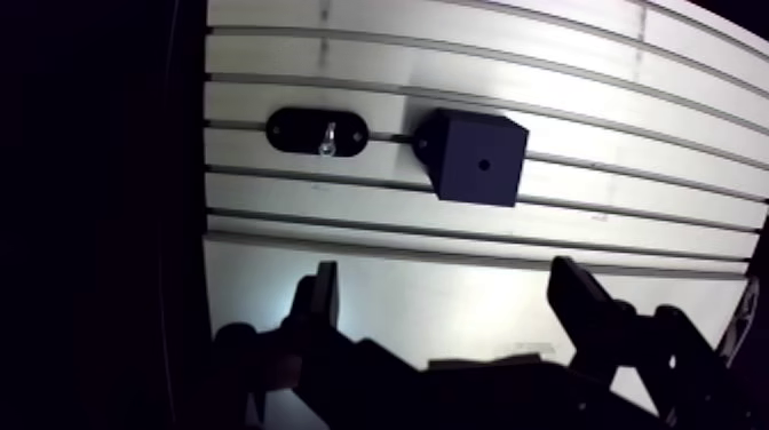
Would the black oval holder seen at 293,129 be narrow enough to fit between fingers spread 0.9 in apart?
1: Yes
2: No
2: No
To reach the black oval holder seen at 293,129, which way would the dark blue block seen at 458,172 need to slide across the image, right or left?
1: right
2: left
2: left
